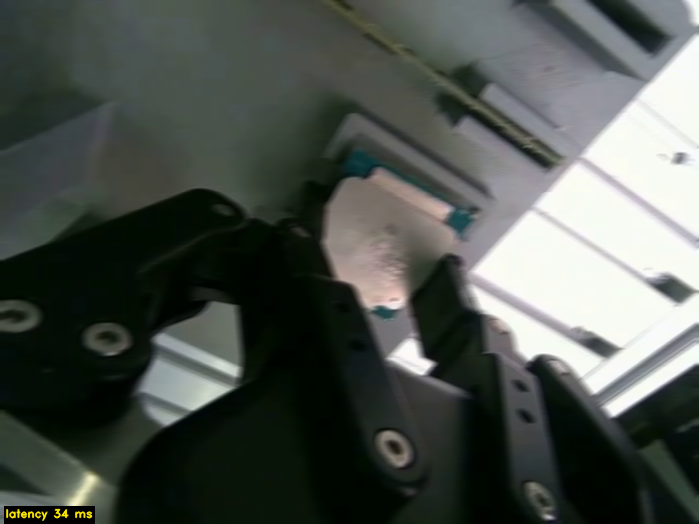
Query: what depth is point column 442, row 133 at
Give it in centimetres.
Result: That's 14.3 cm.
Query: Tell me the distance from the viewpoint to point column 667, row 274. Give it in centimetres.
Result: It's 18.0 cm away.
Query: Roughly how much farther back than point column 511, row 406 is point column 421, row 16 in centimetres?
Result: By about 4.2 cm.
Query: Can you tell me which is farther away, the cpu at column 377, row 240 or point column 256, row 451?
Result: The farther one is the cpu at column 377, row 240.
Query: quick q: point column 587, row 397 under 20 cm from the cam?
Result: yes
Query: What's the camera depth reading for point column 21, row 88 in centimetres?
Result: I'd estimate 14.2 cm.
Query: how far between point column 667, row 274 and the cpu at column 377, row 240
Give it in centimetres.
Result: Approximately 13.2 cm.
